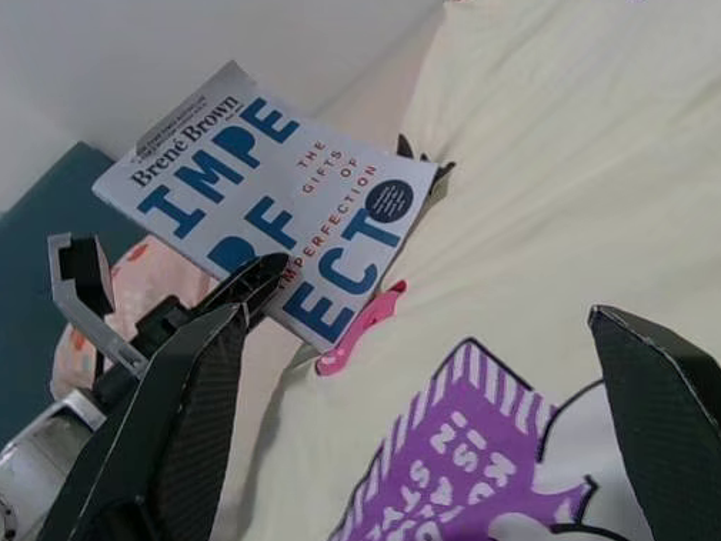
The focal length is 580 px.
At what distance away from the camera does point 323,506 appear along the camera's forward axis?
0.230 metres

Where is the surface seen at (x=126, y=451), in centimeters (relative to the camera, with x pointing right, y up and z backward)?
(-2.8, -2.2, -7.0)

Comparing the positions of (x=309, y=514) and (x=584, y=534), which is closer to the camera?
(x=584, y=534)

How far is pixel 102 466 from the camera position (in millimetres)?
69

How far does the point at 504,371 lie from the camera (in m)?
0.187

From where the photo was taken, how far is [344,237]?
0.379 m

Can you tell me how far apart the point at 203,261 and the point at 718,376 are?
12.91 inches

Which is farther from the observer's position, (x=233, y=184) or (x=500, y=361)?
(x=233, y=184)

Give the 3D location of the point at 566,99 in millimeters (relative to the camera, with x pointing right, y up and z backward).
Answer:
(101, 84, -277)

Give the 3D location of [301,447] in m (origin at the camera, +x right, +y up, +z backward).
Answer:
(-0.028, -0.083, -0.274)

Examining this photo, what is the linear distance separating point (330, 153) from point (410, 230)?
0.101 m

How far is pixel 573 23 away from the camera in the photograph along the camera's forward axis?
33.8 cm

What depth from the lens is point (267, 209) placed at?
15.48 inches

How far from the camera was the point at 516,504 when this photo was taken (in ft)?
0.499

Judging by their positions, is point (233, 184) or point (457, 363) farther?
point (233, 184)

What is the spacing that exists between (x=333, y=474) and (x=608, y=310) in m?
0.161

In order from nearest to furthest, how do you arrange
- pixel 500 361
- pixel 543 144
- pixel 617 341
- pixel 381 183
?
pixel 617 341 → pixel 500 361 → pixel 543 144 → pixel 381 183

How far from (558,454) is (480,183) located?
18.2 cm

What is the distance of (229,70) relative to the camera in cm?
44.7

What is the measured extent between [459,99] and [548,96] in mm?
147

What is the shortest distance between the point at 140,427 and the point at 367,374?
0.640 feet

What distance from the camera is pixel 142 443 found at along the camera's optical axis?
0.070 meters

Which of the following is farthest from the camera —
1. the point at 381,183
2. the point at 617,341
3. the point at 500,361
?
the point at 381,183
